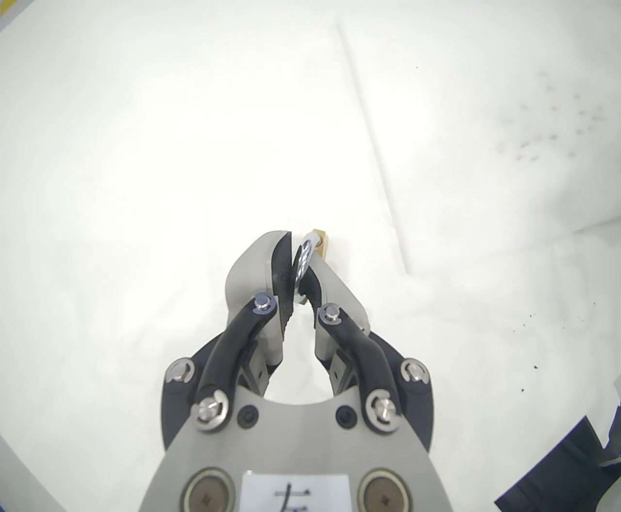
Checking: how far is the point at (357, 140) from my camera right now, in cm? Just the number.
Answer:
16
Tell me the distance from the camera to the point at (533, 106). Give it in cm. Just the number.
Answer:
16
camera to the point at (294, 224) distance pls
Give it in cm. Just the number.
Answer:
16
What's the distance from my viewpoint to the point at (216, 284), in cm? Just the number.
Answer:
16
